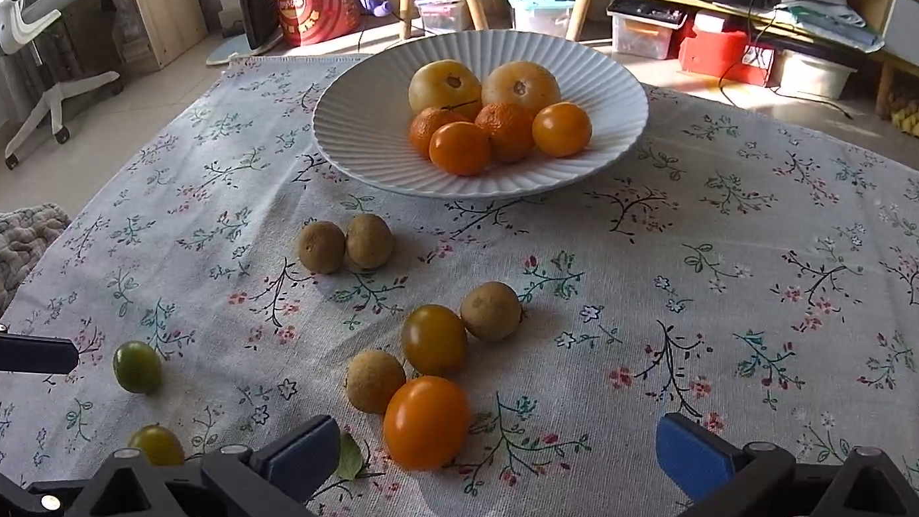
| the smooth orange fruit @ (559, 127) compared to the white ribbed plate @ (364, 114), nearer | the smooth orange fruit |
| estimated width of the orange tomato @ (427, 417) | 3.2 cm |
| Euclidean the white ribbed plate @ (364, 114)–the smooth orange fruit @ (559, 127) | 13.1 cm |
